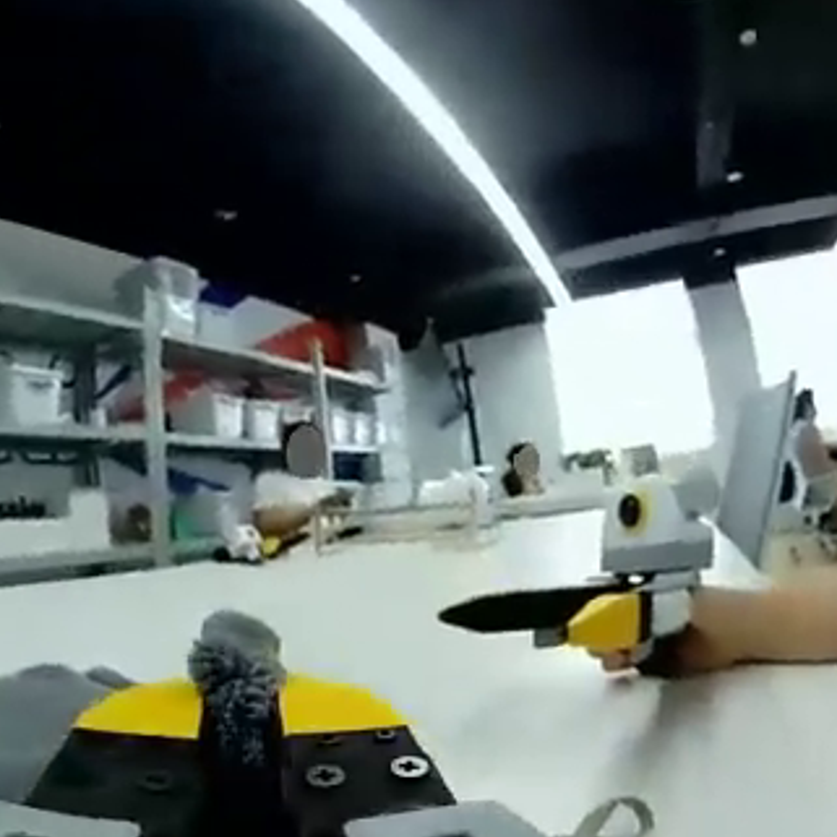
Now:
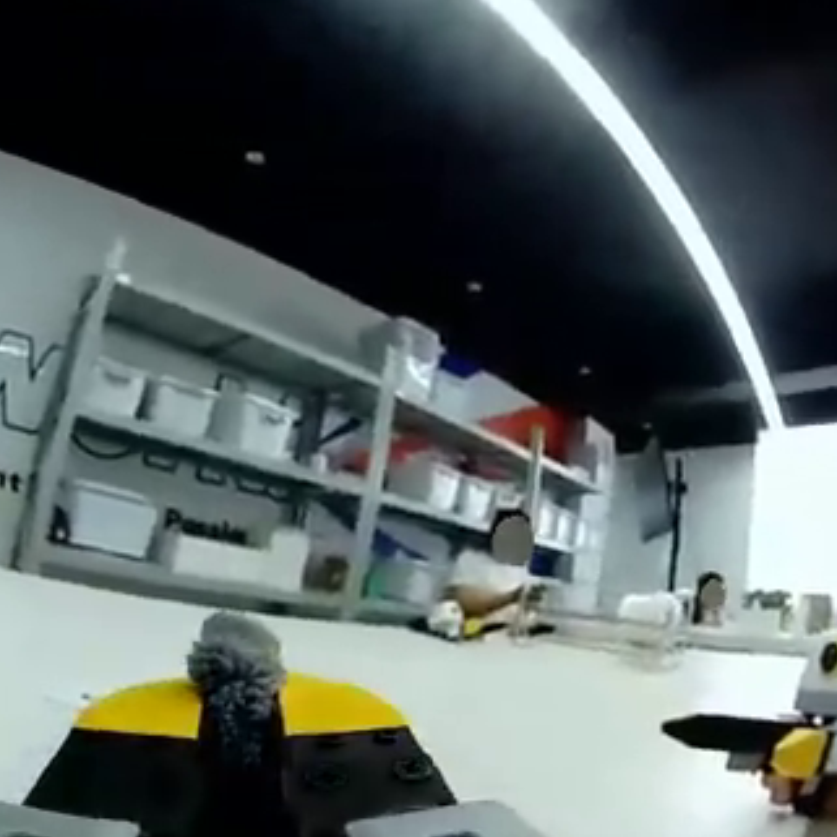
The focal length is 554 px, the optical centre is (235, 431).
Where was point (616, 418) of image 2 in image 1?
[396, 319]
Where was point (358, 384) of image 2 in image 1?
[122, 332]
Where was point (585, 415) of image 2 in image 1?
[362, 321]
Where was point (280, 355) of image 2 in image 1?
[40, 319]
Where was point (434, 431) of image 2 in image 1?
[210, 364]
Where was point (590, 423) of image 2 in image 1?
[369, 328]
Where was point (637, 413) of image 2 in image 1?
[414, 310]
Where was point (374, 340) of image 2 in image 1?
[130, 285]
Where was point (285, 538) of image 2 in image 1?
[82, 499]
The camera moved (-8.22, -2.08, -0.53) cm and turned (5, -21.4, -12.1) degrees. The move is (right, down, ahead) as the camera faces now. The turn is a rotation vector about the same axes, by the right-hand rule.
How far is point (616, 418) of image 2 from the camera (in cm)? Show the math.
Same point in image 1: (396, 319)
Lens distortion: too large to triangulate
Depth ≈ 466.1 cm
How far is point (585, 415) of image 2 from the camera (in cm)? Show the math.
Same point in image 1: (362, 321)
Lens distortion: too large to triangulate
Depth ≈ 475.9 cm
